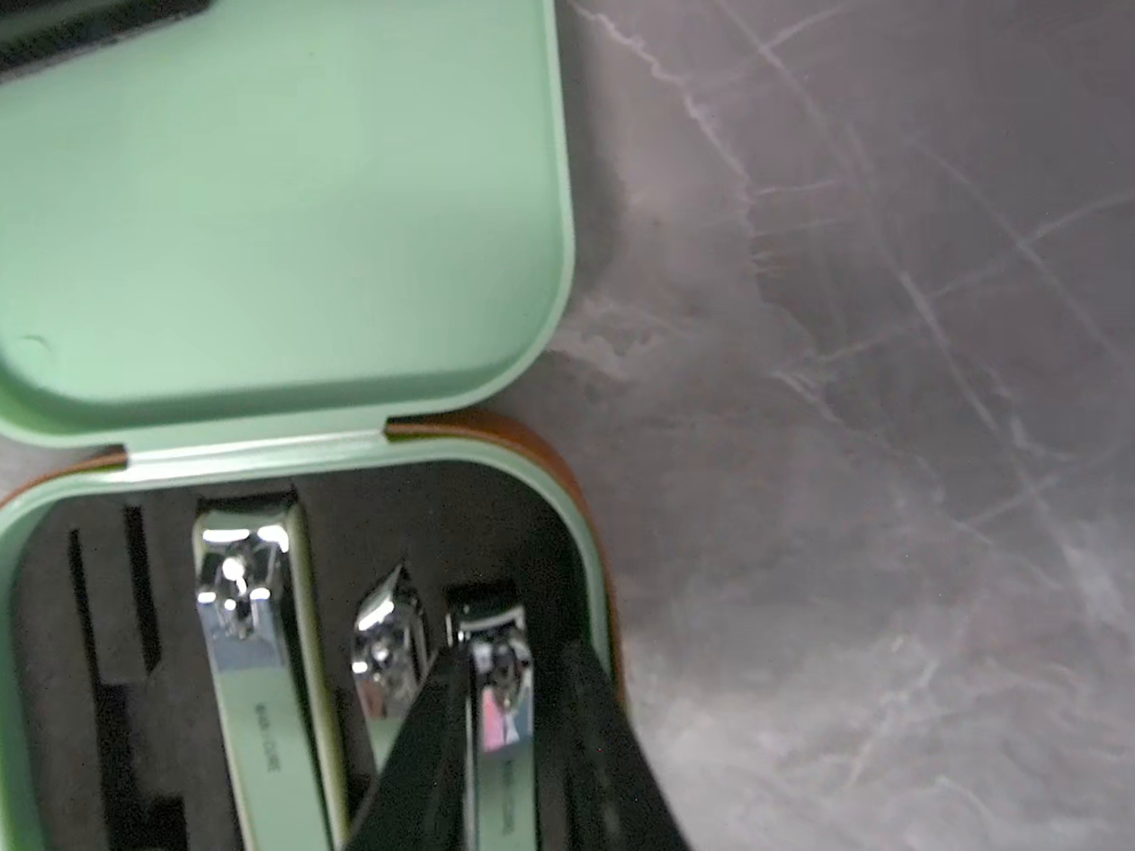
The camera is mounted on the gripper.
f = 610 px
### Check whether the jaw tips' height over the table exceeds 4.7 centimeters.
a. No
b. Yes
a.

